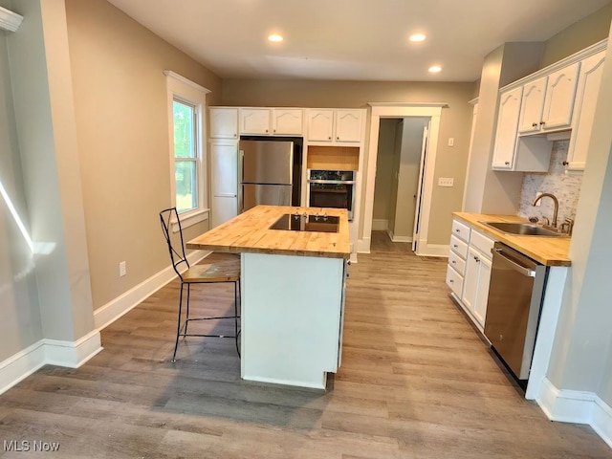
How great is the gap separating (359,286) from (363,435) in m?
2.15

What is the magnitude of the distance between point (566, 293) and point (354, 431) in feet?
4.60

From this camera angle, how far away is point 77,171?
2119 mm

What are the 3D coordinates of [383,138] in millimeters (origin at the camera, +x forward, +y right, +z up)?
(6602, 1545, 1810)

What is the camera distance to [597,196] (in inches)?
66.8

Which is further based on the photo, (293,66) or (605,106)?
(293,66)

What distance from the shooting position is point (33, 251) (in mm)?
2070

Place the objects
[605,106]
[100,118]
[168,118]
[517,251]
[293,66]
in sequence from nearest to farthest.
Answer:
[605,106] → [517,251] → [100,118] → [168,118] → [293,66]

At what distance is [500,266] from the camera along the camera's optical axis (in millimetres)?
2328

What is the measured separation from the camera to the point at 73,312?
2.14 m

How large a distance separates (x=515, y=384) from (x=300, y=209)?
7.36ft

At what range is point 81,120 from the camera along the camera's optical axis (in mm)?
2387

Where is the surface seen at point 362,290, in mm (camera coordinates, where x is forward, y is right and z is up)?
(3684, 629, -672)

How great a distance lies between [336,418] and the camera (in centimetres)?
181

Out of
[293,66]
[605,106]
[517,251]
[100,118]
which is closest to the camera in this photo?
[605,106]

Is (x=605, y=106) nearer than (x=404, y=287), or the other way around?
(x=605, y=106)

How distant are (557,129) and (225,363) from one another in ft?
9.54

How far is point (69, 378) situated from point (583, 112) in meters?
3.69

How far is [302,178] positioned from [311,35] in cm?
190

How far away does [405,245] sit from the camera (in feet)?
19.1

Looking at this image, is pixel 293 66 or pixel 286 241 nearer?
pixel 286 241

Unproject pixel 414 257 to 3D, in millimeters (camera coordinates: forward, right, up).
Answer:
(5043, 1644, -427)

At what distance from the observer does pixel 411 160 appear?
5871mm
